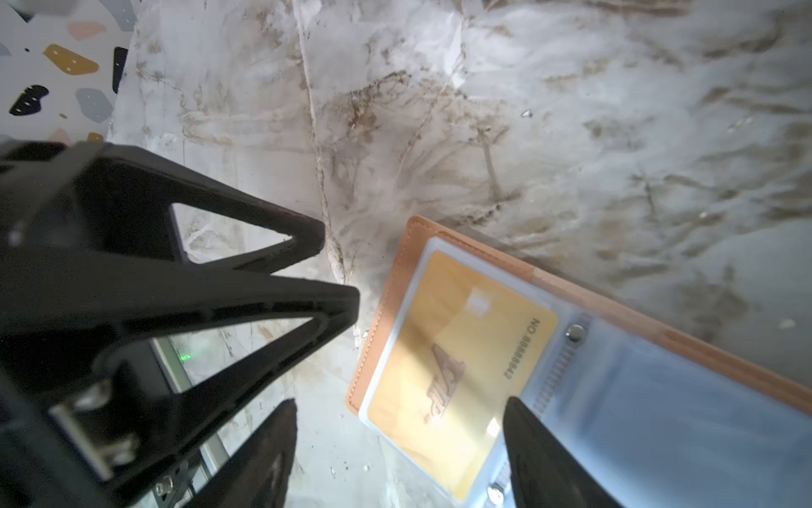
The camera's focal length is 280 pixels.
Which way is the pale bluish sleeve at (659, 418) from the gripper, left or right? Right.
